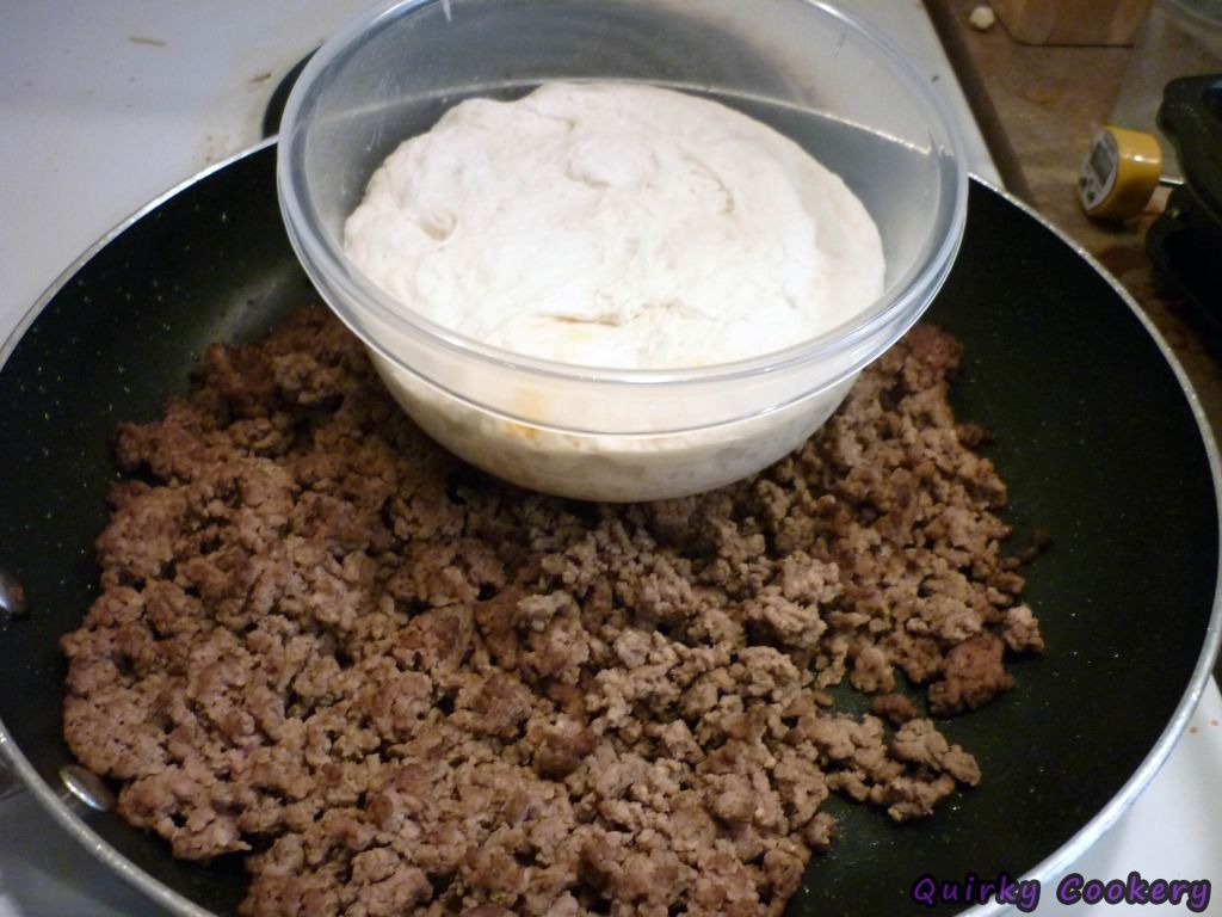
[request] What depth would a depth sensor at the camera report for the risen bread dough?
[reply] 13.4 inches
[request] Along its longest axis, how long is the risen bread dough?
[reply] 4.8 inches
